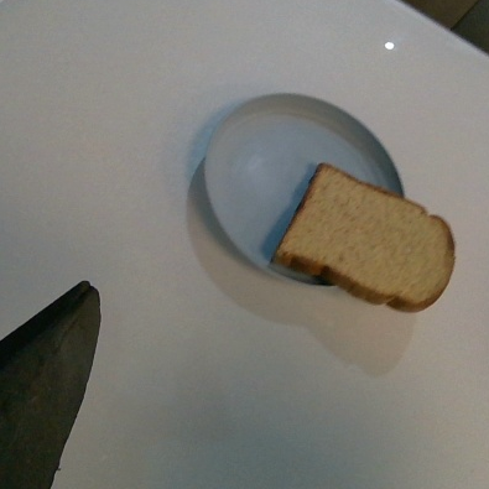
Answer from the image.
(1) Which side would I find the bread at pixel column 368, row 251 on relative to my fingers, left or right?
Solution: Right.
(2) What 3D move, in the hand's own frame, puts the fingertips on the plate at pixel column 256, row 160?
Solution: 0.7 cm left, then 13.4 cm down, then 34.9 cm forward.
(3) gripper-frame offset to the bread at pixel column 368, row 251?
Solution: 8.7 cm right, then 18.0 cm down, then 26.4 cm forward.
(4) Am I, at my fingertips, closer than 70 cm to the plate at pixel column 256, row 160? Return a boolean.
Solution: True
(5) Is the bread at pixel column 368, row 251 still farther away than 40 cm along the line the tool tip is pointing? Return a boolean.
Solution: False
